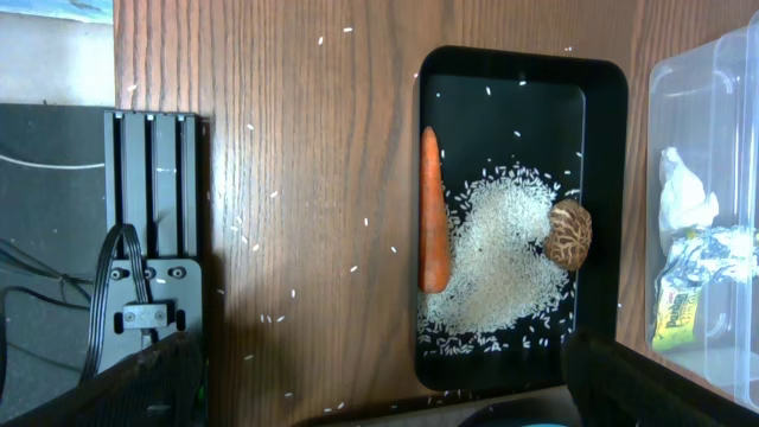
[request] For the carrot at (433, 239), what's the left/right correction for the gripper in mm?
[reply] It's 41 millimetres right.
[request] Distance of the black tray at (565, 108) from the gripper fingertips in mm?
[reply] It measures 336 millimetres.
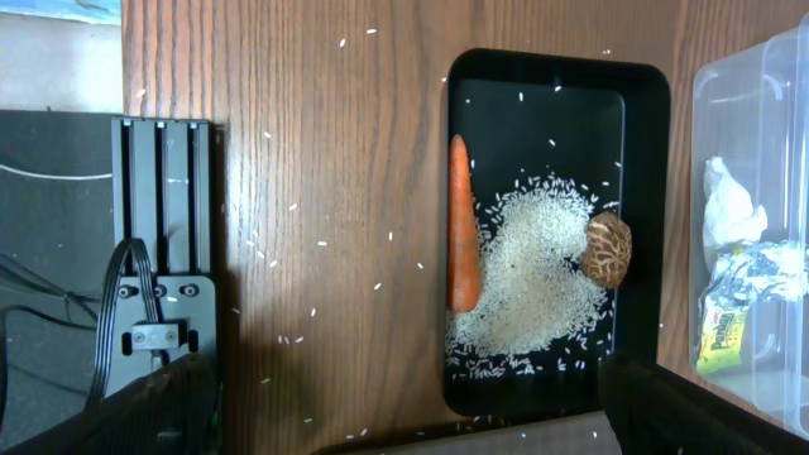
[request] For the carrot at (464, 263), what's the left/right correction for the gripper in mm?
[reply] It's 43 millimetres right.
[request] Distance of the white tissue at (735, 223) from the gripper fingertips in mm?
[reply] It measures 398 millimetres.
